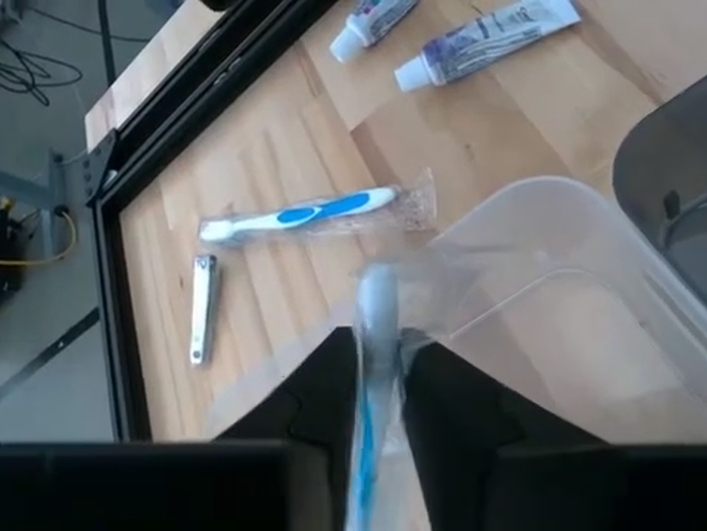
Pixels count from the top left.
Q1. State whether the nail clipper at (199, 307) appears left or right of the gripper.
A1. left

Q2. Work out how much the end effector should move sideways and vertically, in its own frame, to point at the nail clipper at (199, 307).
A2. left 11.4 cm and down 9.4 cm

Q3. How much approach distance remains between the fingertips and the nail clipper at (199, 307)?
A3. 23.3 cm

